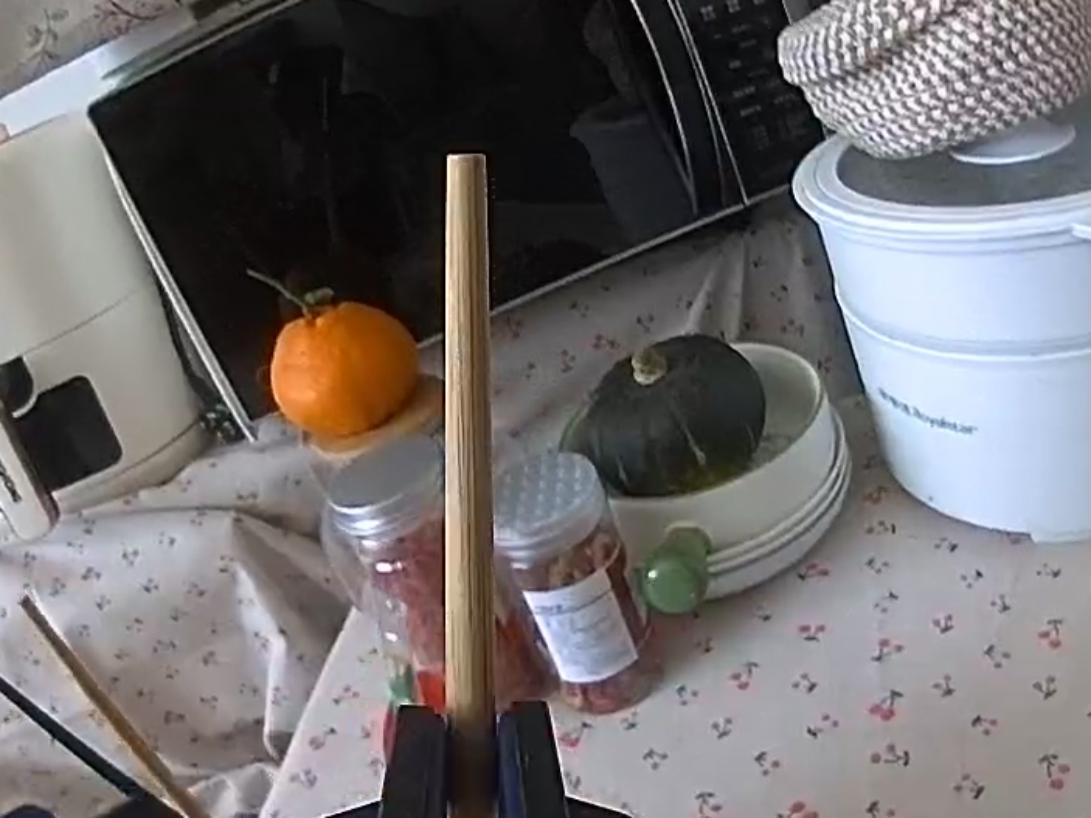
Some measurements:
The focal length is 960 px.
Because of the squash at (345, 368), which side of the frame is the risky lane, left or right?
Answer:
left
If this photo were printed on thin paper and viewed from the back against a light, which side would the squash be on, right or left?
Answer:
right
